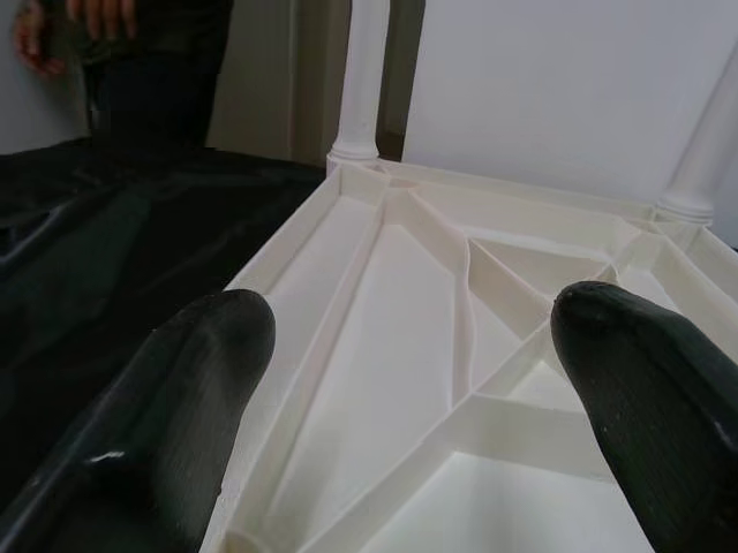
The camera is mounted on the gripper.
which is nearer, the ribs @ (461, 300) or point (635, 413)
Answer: point (635, 413)
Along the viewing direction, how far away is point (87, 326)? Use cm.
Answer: roughly 22.8 centimetres
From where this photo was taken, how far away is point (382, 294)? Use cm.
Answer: roughly 26.3 centimetres
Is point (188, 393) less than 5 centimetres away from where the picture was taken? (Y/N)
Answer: N
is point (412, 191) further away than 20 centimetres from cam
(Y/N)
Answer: Y
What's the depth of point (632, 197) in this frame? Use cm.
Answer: roughly 42.8 centimetres
